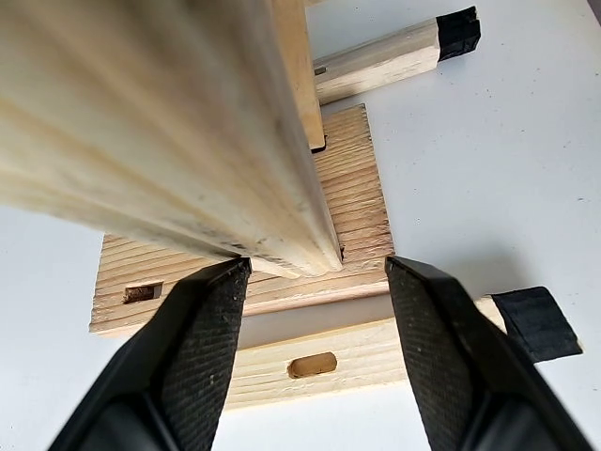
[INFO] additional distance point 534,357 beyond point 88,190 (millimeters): 79
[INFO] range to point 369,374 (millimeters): 148
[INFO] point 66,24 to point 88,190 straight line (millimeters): 26
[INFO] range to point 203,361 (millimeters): 66
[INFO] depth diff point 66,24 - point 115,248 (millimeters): -171
